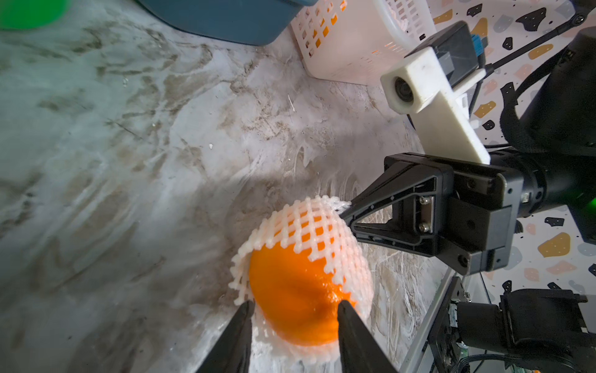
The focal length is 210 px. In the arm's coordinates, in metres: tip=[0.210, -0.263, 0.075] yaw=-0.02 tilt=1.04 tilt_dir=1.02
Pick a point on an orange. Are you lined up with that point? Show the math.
Orange: at (296, 294)
Spot straight below the gripper: (291, 311)
Offset right in the image: about 0.003 m
Offset up in the image: about 0.007 m
Image right, in the arm's axes = (cos(yaw), sin(yaw)) = (cos(-0.02), sin(-0.02)) = (1.000, -0.020)
Image up, in the arm's axes = (-sin(yaw), cos(yaw)) = (0.020, 1.000)
Move = offset right * image right + offset up * image up = 0.003 * (1.000, -0.020) + 0.007 * (0.020, 1.000) = (0.003, 0.007) m
New position = tip + move = (0.210, -0.263) + (0.003, 0.007) = (0.213, -0.256) m
Distance to move = sqrt(0.003^2 + 0.007^2) = 0.008 m
Lined up (within 0.02 m)? 0.008 < 0.02, so yes
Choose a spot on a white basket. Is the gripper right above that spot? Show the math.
White basket: at (354, 36)
Spot straight below the gripper: (291, 311)
Offset right in the image: about 0.059 m
Offset up in the image: about 0.210 m
Image right, in the arm's axes = (cos(yaw), sin(yaw)) = (cos(-0.02), sin(-0.02)) = (1.000, -0.020)
Image up, in the arm's axes = (-sin(yaw), cos(yaw)) = (0.020, 1.000)
Move = offset right * image right + offset up * image up = 0.059 * (1.000, -0.020) + 0.210 * (0.020, 1.000) = (0.063, 0.209) m
New position = tip + move = (0.210, -0.263) + (0.063, 0.209) = (0.273, -0.054) m
Distance to move = sqrt(0.063^2 + 0.209^2) = 0.218 m
Lined up (within 0.02 m)? 0.218 >= 0.02, so no
